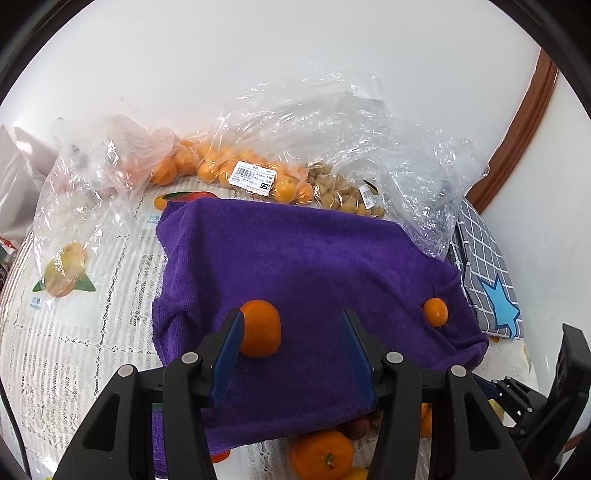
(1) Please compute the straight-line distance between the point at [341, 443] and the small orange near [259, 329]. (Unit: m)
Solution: 0.097 m
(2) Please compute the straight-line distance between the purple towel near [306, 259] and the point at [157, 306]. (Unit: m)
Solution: 0.161 m
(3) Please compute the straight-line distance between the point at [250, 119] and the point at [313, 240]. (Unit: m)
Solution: 0.201 m
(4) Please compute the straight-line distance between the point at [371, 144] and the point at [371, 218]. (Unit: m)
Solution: 0.123 m
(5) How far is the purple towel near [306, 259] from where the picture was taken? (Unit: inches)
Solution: 9.7 in
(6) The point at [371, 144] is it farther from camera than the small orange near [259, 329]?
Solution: Yes
